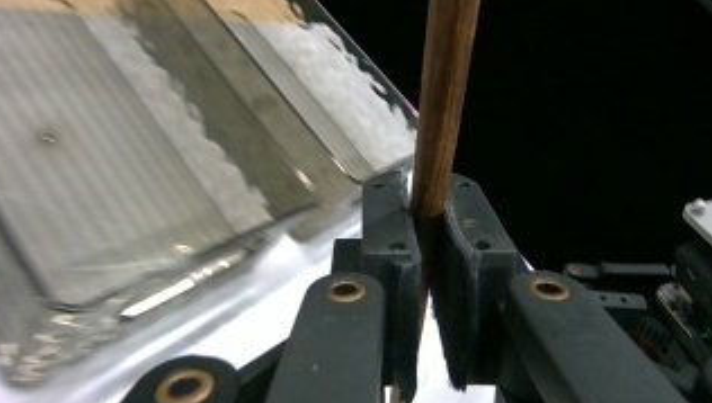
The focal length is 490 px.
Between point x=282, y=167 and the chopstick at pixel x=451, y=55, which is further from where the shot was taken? Point x=282, y=167
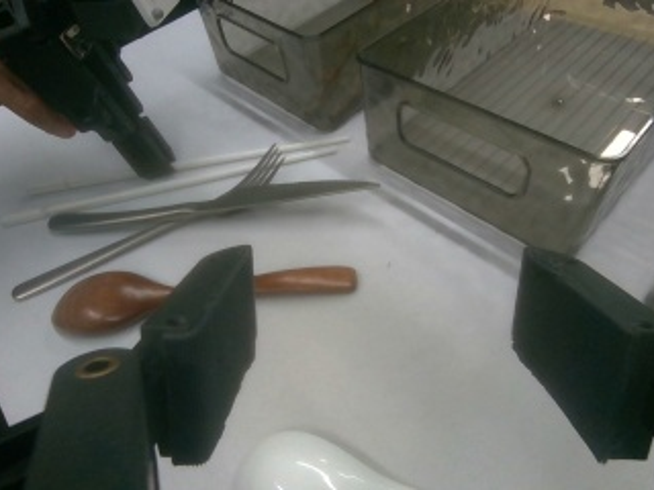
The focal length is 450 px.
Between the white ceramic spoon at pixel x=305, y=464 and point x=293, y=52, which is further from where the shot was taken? Point x=293, y=52
